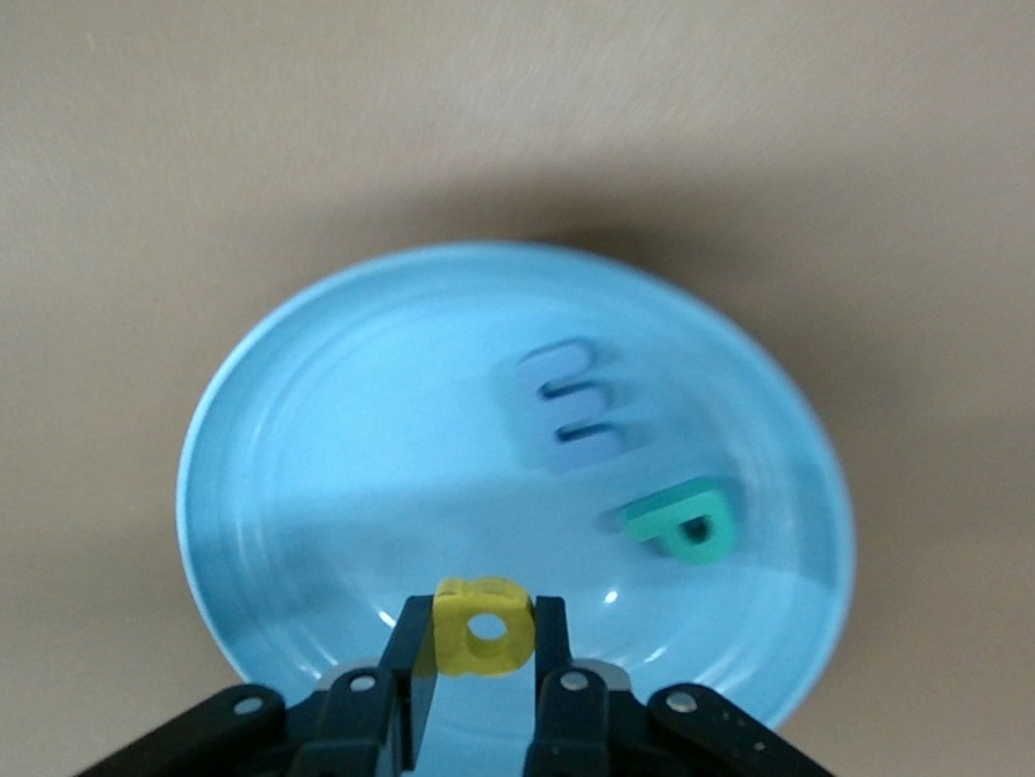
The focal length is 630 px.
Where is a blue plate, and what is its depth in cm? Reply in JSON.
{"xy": [367, 462], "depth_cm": 19.5}
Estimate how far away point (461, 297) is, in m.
0.168
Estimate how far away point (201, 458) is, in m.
0.182
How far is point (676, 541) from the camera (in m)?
0.189
